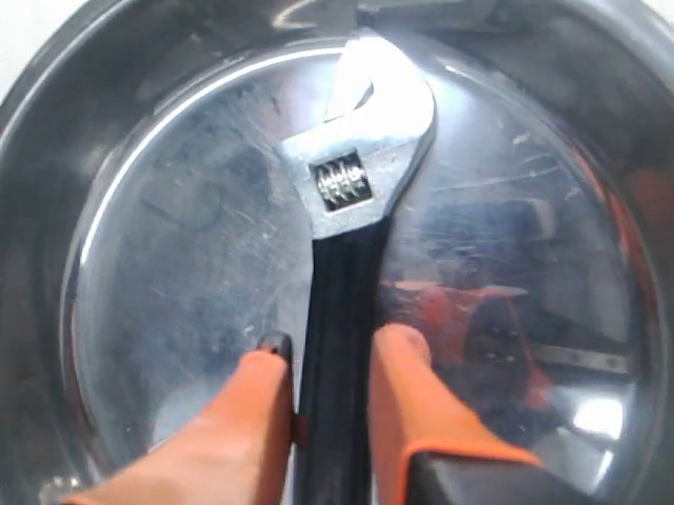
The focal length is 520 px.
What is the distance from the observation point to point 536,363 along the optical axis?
0.490 ft

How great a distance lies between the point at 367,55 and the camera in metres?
0.160

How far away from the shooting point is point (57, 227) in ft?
0.600

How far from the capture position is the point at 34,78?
0.159 meters

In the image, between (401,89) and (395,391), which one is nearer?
(395,391)

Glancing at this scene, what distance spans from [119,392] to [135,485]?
138 mm

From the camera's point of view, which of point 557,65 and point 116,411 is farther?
point 116,411

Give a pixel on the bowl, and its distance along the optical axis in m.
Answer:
[159, 230], 0.184 m

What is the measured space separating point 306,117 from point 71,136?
79 millimetres

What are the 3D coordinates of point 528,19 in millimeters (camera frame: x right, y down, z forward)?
(49, -54, 133)

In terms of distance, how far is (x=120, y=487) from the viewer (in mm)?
60

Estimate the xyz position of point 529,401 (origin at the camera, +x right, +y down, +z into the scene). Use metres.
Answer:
(0.055, 0.049, 0.149)

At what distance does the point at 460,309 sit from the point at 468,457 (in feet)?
0.287

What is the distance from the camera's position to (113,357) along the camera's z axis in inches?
7.37

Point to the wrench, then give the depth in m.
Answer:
(358,148), 0.159 m

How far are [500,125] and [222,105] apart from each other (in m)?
0.091

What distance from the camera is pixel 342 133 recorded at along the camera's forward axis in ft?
0.526

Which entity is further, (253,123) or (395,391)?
(253,123)

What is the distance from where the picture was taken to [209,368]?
0.580 feet
